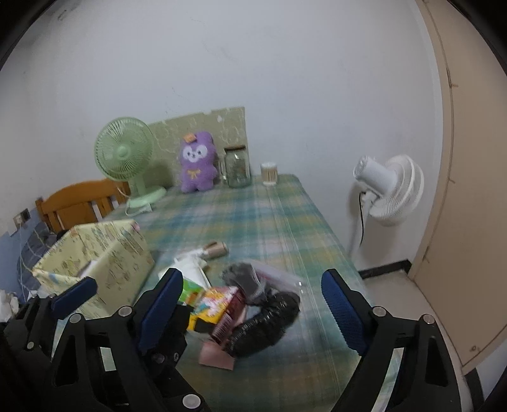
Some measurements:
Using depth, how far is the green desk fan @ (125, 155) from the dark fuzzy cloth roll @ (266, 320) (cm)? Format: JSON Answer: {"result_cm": 60.4}
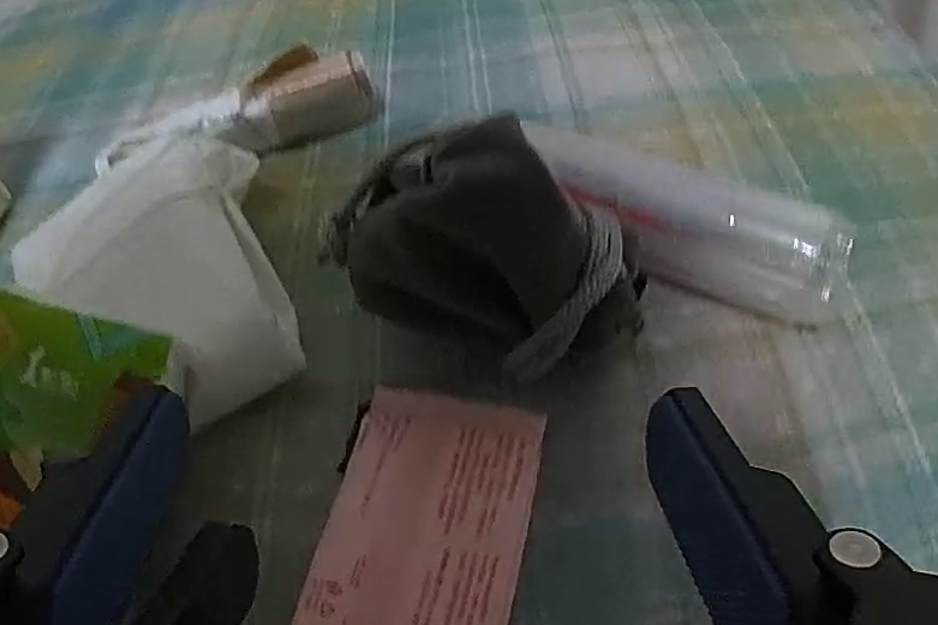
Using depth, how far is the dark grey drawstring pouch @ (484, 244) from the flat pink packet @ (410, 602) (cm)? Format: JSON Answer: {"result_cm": 7.0}
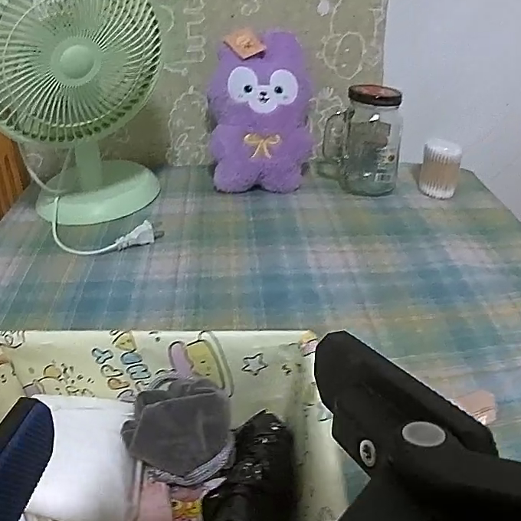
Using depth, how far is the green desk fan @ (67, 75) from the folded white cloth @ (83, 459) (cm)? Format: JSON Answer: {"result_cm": 37.3}
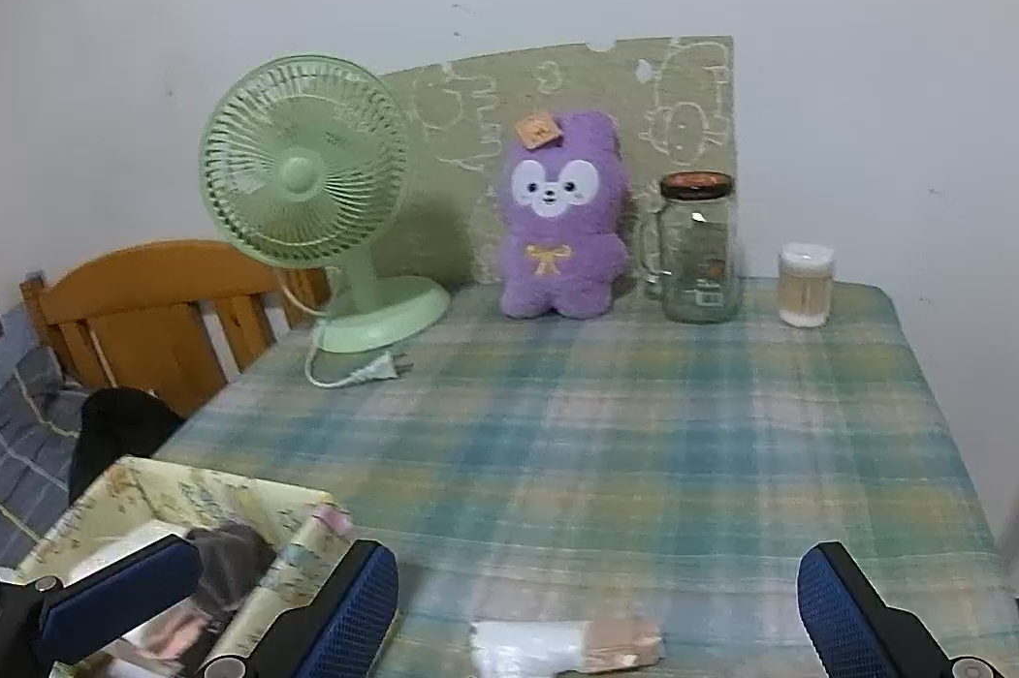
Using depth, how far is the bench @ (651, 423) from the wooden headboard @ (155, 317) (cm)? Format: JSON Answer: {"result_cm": 94.6}
